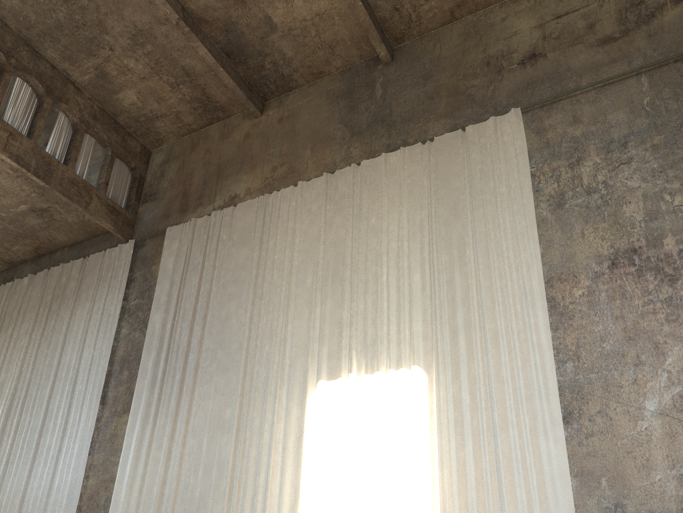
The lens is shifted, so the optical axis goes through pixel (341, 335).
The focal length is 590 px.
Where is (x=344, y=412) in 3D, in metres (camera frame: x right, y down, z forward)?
(0.05, 1.16, 8.87)

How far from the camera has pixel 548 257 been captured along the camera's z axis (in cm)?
842

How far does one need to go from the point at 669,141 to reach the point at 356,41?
6438mm

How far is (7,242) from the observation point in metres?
14.9

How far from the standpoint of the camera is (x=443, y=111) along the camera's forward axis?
34.6 ft

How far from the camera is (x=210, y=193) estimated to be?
1295 centimetres

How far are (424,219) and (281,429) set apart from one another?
411 centimetres

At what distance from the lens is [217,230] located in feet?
39.4

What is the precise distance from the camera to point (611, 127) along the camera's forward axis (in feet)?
28.8

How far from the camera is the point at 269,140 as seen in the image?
1269cm

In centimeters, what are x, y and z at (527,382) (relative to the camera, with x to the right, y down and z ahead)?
(243, 61, 765)

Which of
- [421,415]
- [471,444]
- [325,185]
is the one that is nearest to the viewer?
[471,444]

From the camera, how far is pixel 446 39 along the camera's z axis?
11268 mm

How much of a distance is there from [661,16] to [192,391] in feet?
32.2

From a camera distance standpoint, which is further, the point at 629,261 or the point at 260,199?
the point at 260,199

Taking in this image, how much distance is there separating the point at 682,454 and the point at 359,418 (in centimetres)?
415

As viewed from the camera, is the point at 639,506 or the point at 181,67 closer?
the point at 639,506

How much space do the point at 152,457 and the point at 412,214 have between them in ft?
20.2

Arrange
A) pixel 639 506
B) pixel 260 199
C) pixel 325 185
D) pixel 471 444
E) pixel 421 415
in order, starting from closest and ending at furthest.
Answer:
pixel 639 506, pixel 471 444, pixel 421 415, pixel 325 185, pixel 260 199

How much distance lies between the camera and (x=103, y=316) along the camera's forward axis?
42.0ft

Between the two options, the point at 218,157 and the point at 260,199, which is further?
the point at 218,157

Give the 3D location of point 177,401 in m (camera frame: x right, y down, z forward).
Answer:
(-2.97, 1.18, 10.59)

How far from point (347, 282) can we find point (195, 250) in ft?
13.1
